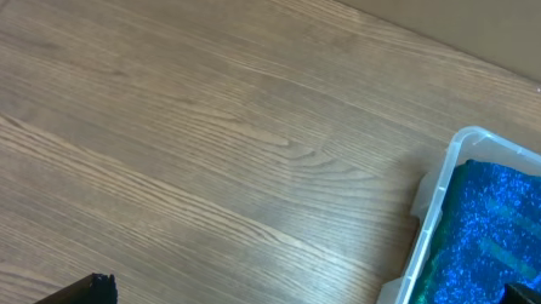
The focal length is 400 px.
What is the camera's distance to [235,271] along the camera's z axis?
0.507 metres

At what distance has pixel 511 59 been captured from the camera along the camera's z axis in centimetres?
58.4

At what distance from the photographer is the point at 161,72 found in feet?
1.952

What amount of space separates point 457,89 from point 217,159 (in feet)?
1.258

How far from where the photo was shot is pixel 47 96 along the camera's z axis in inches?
22.91

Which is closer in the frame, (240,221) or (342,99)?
(240,221)

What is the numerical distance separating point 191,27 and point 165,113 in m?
0.146

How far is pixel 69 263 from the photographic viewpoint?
512mm

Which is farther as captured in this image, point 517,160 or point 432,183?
point 432,183

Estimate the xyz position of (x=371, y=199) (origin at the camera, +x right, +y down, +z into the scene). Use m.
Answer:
(0.141, 0.066, 0.538)

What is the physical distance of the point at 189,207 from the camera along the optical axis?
533mm

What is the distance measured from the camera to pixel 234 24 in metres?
0.622

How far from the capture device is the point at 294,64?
0.602 meters

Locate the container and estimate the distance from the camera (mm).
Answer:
[426,233], 393 mm

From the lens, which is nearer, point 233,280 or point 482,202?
point 482,202

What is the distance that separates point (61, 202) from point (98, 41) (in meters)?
0.243

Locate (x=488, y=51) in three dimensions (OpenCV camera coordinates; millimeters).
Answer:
(341, -158, 590)

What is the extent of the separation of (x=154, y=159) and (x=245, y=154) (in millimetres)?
124
